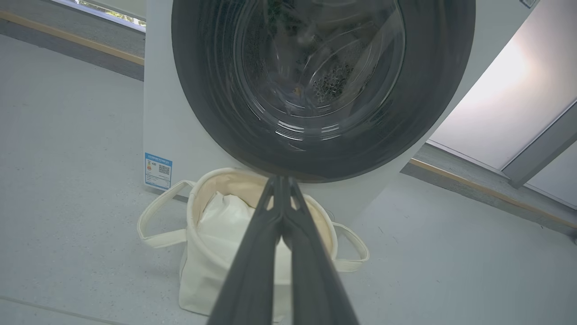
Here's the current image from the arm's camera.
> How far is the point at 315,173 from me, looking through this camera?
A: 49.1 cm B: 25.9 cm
A
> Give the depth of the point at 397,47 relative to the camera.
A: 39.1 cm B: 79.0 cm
A
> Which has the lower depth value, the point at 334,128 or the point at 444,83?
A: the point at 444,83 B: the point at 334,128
A
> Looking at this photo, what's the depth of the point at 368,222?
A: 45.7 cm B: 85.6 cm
B
